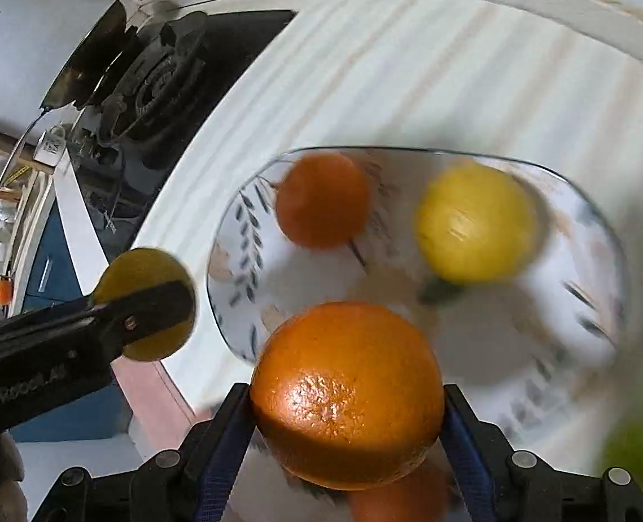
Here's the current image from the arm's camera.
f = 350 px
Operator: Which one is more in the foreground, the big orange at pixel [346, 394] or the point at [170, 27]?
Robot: The big orange at pixel [346, 394]
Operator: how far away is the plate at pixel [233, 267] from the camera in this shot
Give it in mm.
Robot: 268 millimetres
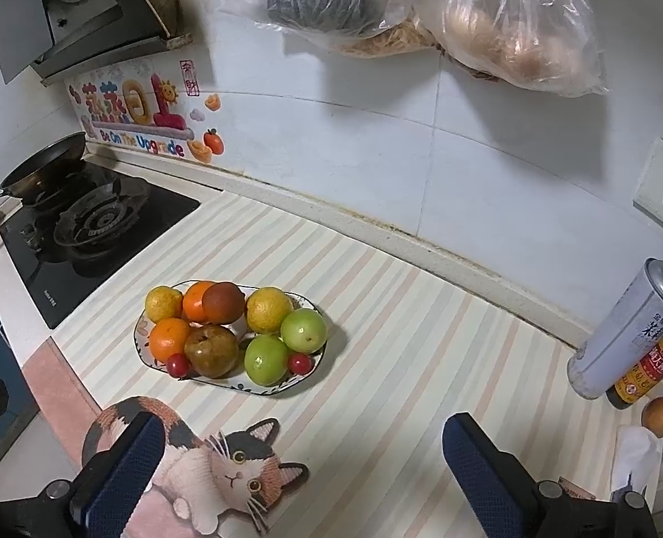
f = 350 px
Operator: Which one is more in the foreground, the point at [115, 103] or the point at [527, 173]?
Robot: The point at [527, 173]
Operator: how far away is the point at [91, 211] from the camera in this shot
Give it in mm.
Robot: 681 millimetres
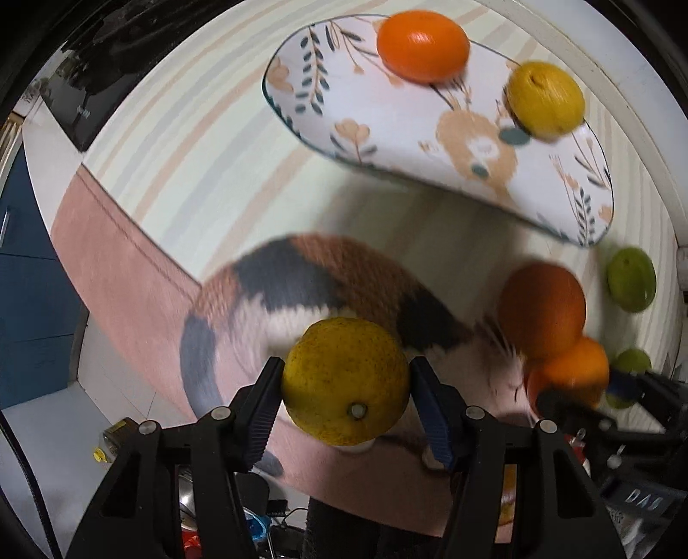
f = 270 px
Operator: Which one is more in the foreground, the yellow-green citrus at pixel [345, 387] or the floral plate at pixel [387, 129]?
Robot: The yellow-green citrus
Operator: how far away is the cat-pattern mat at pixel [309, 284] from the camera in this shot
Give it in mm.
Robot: 143 millimetres
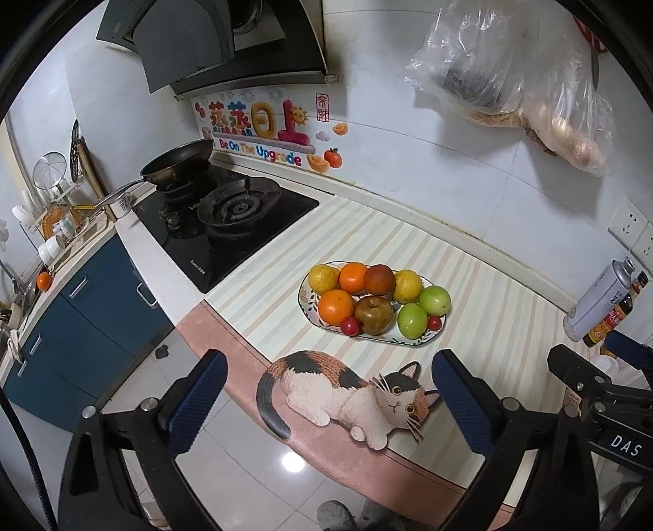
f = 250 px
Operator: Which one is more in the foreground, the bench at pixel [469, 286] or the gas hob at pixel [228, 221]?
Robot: The bench
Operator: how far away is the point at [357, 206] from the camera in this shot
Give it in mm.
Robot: 683 millimetres
